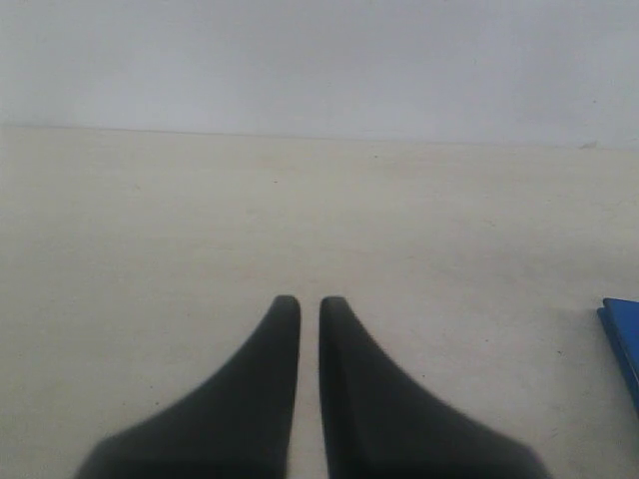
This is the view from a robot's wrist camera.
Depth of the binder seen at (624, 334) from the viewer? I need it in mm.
359 millimeters.
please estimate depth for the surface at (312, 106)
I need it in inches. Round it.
24 inches.
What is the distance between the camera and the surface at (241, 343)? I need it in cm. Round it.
35 centimeters.
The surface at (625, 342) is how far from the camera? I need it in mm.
352 millimeters.
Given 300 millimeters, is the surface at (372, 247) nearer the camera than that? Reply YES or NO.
NO.
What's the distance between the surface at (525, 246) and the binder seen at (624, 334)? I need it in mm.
120 millimeters.
